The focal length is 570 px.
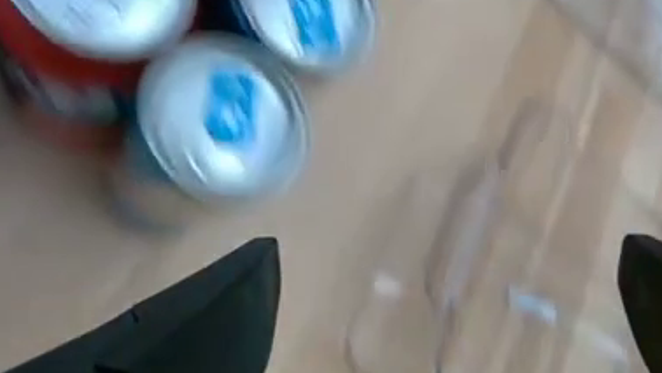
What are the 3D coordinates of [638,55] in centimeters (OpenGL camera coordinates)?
(28.0, 12.0, -48.7)

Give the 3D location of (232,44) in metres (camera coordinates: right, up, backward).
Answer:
(-0.032, 0.047, -0.192)

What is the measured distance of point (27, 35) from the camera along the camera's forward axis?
0.18 metres

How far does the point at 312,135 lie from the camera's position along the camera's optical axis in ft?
1.13

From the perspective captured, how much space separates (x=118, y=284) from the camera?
0.29m

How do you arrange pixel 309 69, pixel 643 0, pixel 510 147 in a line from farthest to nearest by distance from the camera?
pixel 643 0 > pixel 510 147 > pixel 309 69

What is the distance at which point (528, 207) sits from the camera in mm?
404

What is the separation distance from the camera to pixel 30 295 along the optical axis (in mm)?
274

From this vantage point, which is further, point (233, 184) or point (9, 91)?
point (9, 91)

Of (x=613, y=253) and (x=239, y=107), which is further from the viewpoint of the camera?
(x=613, y=253)

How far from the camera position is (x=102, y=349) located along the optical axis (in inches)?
2.68

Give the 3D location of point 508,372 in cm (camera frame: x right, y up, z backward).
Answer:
(12.0, -12.5, -37.2)

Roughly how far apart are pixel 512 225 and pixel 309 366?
0.574 ft

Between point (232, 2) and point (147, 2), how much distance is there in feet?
0.09

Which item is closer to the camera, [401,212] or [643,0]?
[401,212]

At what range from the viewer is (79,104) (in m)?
0.21

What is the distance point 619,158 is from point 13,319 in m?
0.43

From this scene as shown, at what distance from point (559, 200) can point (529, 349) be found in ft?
0.37

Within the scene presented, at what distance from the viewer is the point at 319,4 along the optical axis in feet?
0.68

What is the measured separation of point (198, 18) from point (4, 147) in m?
0.13

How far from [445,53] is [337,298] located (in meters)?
0.19

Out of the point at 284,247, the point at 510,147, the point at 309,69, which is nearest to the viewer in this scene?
the point at 309,69

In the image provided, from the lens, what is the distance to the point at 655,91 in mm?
489
